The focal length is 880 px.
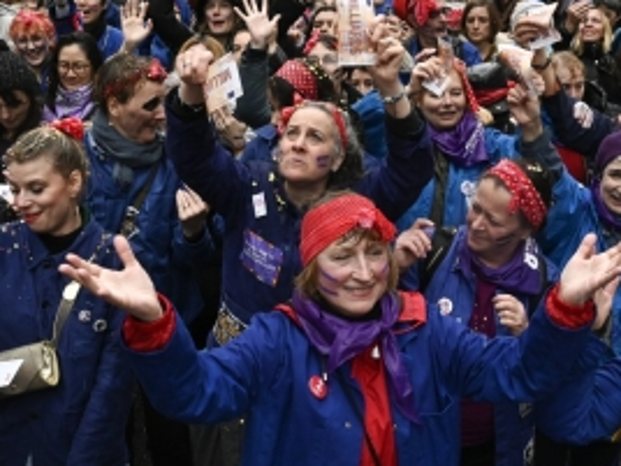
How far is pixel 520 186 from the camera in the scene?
9.96 feet

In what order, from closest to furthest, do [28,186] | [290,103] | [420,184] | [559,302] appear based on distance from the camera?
[559,302], [28,186], [420,184], [290,103]

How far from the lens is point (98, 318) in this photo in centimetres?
295

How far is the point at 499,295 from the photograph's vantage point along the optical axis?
290 cm

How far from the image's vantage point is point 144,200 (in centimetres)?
403

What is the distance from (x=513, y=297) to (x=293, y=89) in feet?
6.94

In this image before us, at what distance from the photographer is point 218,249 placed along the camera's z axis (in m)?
4.16

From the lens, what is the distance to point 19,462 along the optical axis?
118 inches

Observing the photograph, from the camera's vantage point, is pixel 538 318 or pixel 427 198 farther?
pixel 427 198

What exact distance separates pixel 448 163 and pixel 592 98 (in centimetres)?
237

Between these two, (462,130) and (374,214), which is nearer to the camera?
(374,214)

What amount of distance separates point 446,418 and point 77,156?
1553 mm

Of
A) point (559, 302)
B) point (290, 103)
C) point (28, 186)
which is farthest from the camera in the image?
point (290, 103)

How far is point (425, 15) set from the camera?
6567 mm

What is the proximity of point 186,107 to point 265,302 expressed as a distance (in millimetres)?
811

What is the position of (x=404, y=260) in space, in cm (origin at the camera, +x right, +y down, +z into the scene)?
(30, 9, 284)

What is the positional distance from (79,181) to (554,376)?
1.73 metres

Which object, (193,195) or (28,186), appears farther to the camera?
(193,195)

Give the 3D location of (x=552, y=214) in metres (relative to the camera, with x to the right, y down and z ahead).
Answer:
(1.01, -0.08, 3.63)

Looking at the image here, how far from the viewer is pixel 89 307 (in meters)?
2.94

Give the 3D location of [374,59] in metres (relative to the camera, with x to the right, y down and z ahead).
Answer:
(0.25, -0.67, 3.44)

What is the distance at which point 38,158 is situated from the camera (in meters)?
2.94

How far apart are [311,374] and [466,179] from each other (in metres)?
1.91
